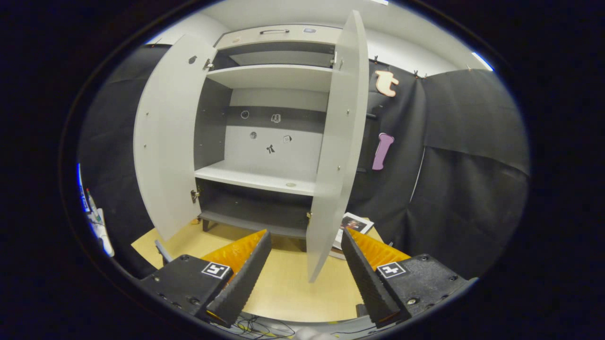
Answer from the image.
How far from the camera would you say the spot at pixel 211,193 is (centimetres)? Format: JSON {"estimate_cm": 64.4}
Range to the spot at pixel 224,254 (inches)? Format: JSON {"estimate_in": 3.5}
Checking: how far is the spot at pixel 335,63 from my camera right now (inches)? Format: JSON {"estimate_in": 12.8}
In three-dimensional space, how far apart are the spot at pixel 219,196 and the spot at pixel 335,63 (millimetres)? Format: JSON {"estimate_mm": 862}
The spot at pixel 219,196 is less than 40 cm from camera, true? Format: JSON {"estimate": false}
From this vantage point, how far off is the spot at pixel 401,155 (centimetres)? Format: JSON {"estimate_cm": 90.1}
